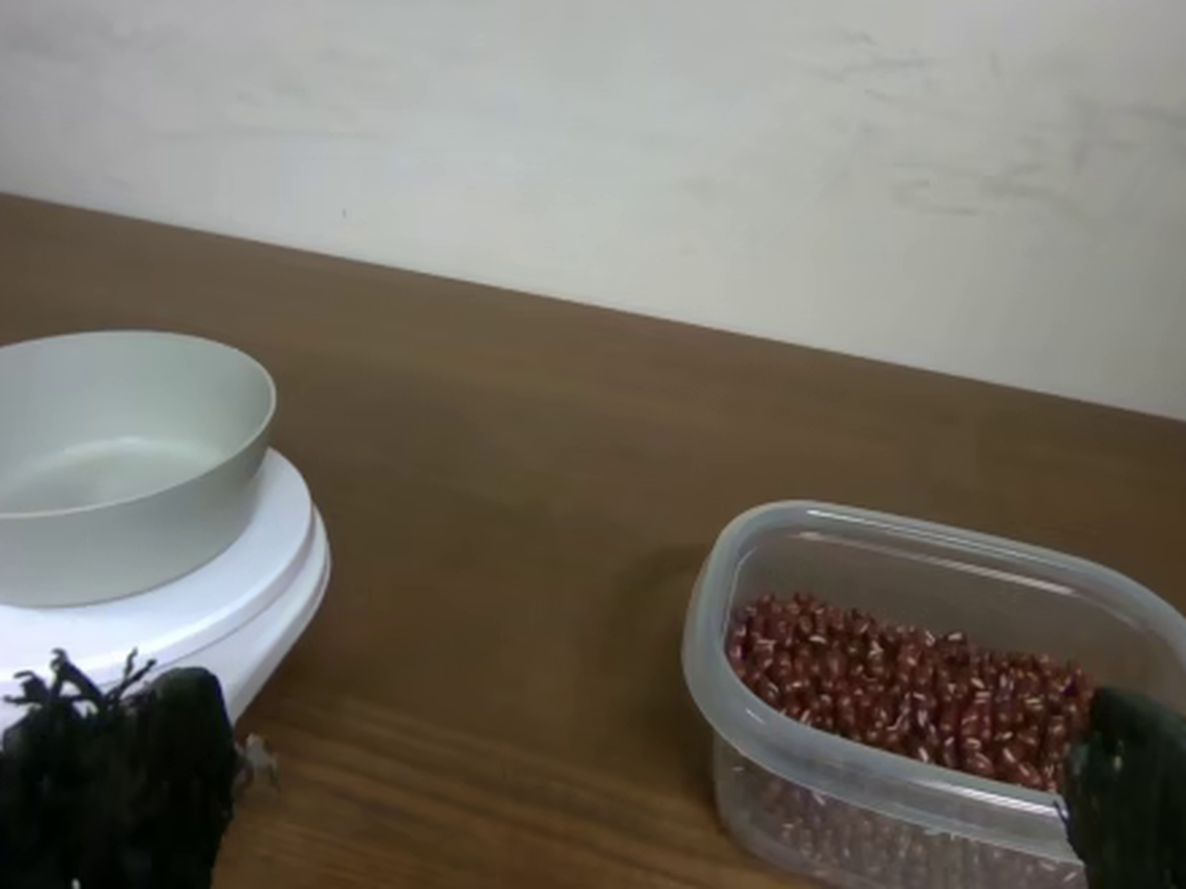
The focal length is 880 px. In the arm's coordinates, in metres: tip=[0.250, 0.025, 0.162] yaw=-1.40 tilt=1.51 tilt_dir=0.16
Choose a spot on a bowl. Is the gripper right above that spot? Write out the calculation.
Bowl: at (60, 458)
Going straight down, the gripper lands: below the image
Gap right in the image ~ -0.219 m
Gap up in the image ~ 0.216 m
Image right, in the arm's axes = (cos(yaw), sin(yaw)) = (cos(-1.40), sin(-1.40)) = (0.170, -0.985)
Image up, in the arm's axes = (-sin(yaw), cos(yaw)) = (0.985, 0.170)
Move = gap right * image right + gap up * image up = -0.219 * (0.170, -0.985) + 0.216 * (0.985, 0.170) = (0.176, 0.252) m
New position = tip + move = (0.250, 0.025) + (0.176, 0.252) = (0.426, 0.277) m
Distance to move = sqrt(0.176**2 + 0.252**2) = 0.307 m
Lined up (within 0.02 m)? 0.307 >= 0.02, so no
